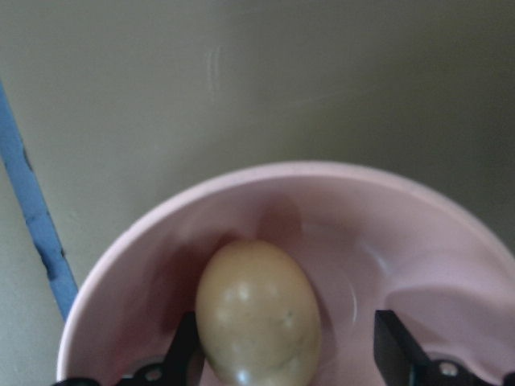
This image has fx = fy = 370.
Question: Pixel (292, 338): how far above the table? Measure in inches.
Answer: Its height is 1.5 inches.

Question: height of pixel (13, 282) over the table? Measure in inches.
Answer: Its height is 0.0 inches.

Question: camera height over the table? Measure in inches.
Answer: The camera is at 5.7 inches.

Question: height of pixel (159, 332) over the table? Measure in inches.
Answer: Its height is 0.8 inches.

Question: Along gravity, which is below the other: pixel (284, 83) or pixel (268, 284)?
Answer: It's pixel (284, 83).

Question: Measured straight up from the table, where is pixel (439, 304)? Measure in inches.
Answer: It's 0.9 inches up.

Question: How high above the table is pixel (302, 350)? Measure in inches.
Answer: It's 1.4 inches up.

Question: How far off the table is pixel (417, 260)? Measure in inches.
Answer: It's 0.6 inches up.

